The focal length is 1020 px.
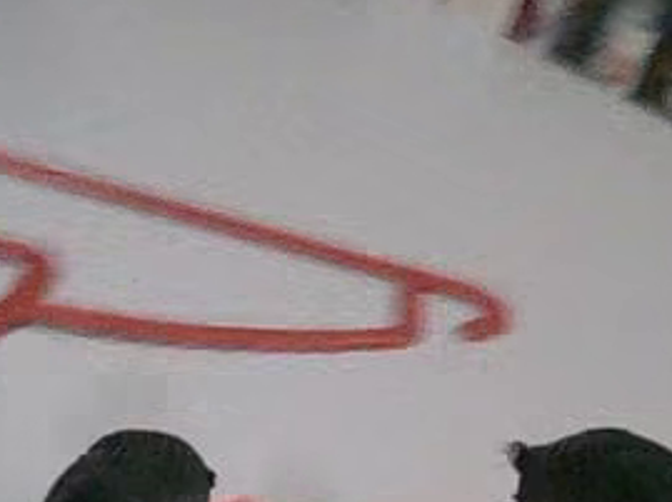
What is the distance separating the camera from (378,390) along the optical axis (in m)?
0.27

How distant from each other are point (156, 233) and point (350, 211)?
0.08 metres

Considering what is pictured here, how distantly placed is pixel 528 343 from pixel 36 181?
161 millimetres

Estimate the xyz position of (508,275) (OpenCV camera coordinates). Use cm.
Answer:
(5.8, 0.9, 35.1)

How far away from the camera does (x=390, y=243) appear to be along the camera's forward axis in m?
0.35

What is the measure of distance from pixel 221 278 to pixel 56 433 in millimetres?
91

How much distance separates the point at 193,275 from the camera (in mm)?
291

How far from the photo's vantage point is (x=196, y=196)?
33.7 centimetres

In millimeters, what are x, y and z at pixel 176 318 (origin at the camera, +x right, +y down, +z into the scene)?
(-44, 18, 268)

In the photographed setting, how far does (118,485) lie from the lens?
0.265 feet

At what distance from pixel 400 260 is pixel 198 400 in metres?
0.12

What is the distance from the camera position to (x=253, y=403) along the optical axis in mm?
243

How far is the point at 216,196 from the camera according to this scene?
0.34 m

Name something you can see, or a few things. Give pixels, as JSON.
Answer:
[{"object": "hanger", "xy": [88, 313]}]

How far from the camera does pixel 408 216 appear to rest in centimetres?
37.1
